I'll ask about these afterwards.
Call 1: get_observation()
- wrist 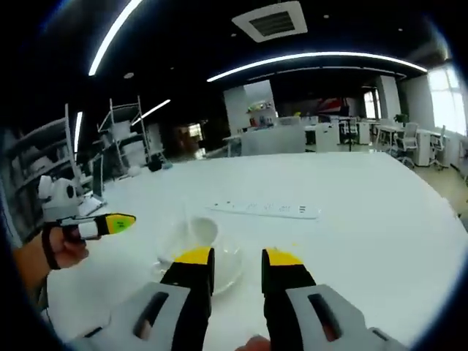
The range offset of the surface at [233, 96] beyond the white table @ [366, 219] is 484 cm.
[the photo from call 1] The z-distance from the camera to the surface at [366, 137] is 366 cm.
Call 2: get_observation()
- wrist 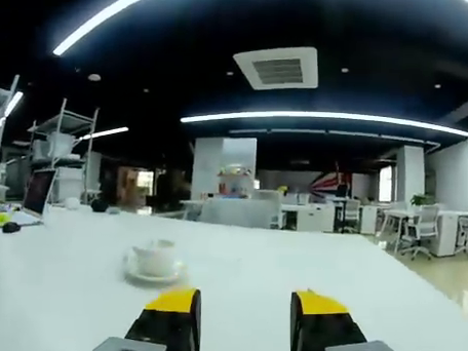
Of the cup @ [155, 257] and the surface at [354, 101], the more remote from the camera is the surface at [354, 101].
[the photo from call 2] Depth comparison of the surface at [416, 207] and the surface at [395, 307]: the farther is the surface at [416, 207].
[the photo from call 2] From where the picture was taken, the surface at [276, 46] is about 203 cm away.
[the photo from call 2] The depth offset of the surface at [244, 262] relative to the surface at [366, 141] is -437 cm.
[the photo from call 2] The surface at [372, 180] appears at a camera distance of 492 cm.
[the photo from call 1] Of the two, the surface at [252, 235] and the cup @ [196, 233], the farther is the surface at [252, 235].
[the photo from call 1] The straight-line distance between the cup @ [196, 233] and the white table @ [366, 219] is 33 cm.
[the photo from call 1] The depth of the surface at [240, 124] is 534 cm.
